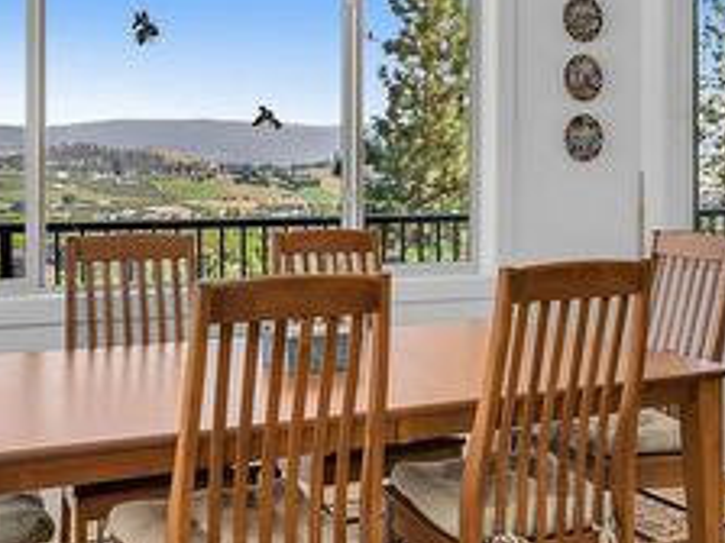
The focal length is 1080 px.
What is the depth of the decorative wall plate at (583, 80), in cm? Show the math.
Opposite edges: (582, 53), (582, 102)
True span ≈ 20.9 cm
Span in pixels = 102 − 53 = 49 px
Distance from the camera = focal length × true span ÷ span in pixels = 1080 × 20.9 ÷ 49 = 460.7 cm
